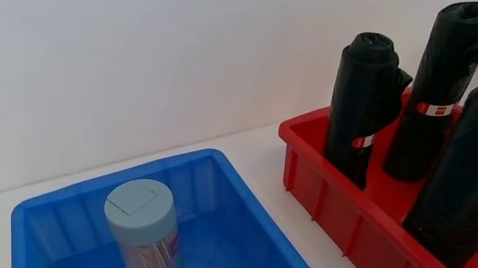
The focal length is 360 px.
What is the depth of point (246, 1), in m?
0.352
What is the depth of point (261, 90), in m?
0.429
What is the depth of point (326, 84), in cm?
45.8
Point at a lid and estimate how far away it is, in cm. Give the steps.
Position in the image: (140, 212)
Edges: (106, 218), (174, 207)
Apparent size = √((174 - 106)² + (218 - 207)²) = 69 px
Real size ≈ 4.5 cm
Depth = focal length × real size / apparent size = 360 × 4.5 / 69 = 23.5 cm
